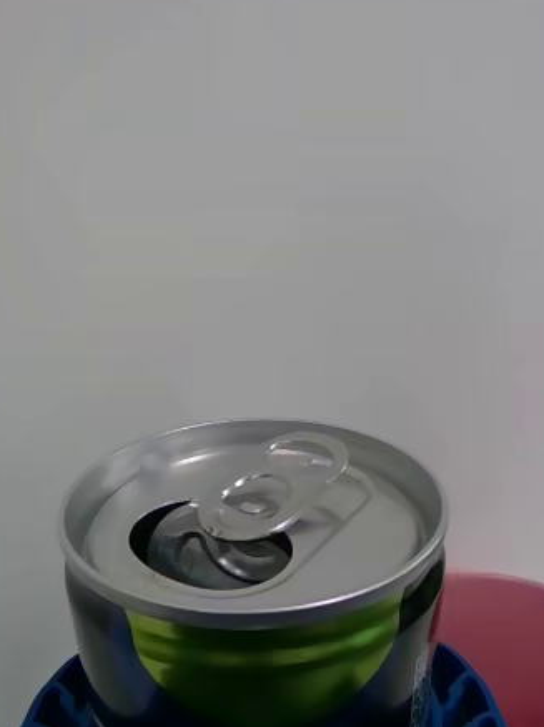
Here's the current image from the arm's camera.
> Work out how far pixel x=496, y=225 is from the camera's viewpoint. Use m. Reply in plain English.
Somewhere near 0.359 m.
> camera distance: pixel x=451, y=543 less than pixel x=85, y=177?
no
> Distance of pixel x=383, y=118 from the lens? Use m. Reply in plain English.
Estimated at 0.293 m.
> Pixel x=7, y=100 is how far from pixel x=451, y=543? Use m. Reply in plain English.
That's roughly 0.340 m.
> how far apart pixel x=12, y=616 and pixel x=85, y=177
Use m. Reply in plain English.
Somewhere around 0.157 m.
> Work out how far pixel x=12, y=616 is from the camera's viewpoint. Use m. Reply in plain English.
It's about 0.231 m away.
> I want to know how far pixel x=316, y=358 is from the camera. Use m. Reply in plain English.
Somewhere near 0.298 m.
> Estimate the distance from the camera to pixel x=7, y=100. Use m. Reply in plain English.
Estimated at 0.199 m.
